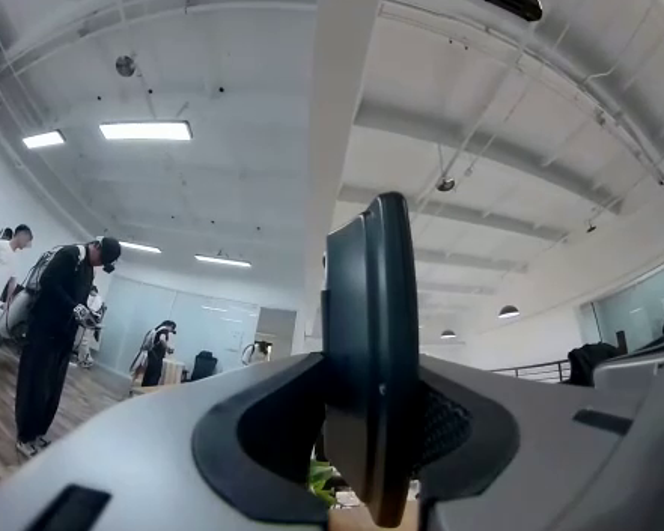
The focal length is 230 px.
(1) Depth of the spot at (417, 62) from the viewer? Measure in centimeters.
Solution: 165.7
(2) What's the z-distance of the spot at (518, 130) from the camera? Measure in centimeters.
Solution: 205.6
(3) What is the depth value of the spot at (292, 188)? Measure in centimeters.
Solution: 369.7
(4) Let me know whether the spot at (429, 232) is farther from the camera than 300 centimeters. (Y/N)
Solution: Y
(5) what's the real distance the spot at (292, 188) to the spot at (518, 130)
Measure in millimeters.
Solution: 3482
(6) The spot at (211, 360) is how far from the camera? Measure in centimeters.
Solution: 504.7
